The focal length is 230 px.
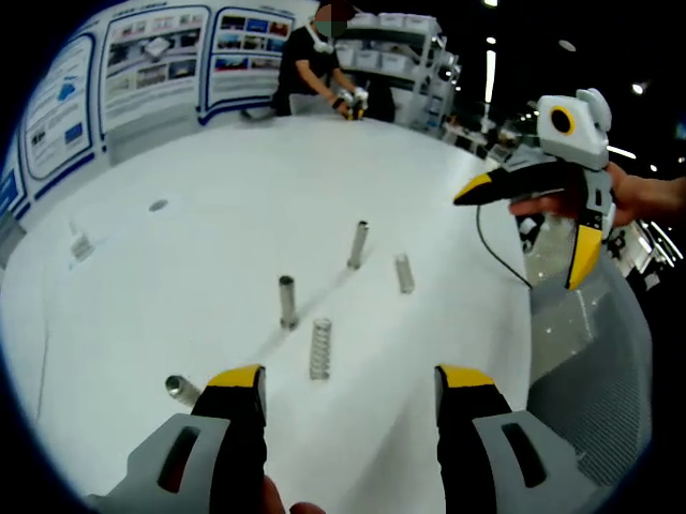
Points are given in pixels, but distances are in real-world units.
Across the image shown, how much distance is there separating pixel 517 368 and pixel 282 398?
0.810ft

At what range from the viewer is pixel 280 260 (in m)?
0.25

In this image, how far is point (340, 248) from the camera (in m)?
0.28

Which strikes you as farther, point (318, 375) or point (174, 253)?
point (174, 253)

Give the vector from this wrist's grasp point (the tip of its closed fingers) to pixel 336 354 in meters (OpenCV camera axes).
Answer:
(-0.012, 0.020, 0.066)

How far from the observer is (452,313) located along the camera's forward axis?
0.768 ft

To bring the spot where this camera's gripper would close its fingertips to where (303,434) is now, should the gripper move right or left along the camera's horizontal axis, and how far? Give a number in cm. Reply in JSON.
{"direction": "left", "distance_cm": 3.4}

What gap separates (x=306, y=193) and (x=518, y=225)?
3.035ft

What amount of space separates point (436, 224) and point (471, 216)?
13.5 centimetres

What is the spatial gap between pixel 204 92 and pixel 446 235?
2254mm

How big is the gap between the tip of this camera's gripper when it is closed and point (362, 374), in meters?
0.07

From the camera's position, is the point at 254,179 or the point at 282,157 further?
the point at 282,157

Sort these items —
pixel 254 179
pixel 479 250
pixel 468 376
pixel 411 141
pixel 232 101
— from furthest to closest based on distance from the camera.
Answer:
pixel 232 101
pixel 411 141
pixel 254 179
pixel 479 250
pixel 468 376

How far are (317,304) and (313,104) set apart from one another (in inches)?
57.31

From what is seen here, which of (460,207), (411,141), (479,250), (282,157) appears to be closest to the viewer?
(479,250)

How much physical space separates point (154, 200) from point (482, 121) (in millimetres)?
6292

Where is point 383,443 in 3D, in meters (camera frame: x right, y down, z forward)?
(0.027, 0.136, 0.129)

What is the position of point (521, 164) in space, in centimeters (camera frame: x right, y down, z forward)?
(17.9, -10.0, 16.6)

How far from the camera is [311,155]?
545mm

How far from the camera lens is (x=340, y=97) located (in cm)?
109.6

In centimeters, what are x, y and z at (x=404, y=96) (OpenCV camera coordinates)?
(59.7, -170.3, 183.7)

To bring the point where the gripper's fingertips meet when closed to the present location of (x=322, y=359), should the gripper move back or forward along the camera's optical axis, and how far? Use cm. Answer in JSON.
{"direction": "forward", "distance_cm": 6.0}

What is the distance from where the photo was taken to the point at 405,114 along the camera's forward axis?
1901 millimetres

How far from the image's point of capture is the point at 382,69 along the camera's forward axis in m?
1.74

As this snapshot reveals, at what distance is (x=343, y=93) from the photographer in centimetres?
110.8

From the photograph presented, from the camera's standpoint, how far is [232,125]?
810 millimetres

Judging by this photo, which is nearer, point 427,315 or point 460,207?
point 427,315
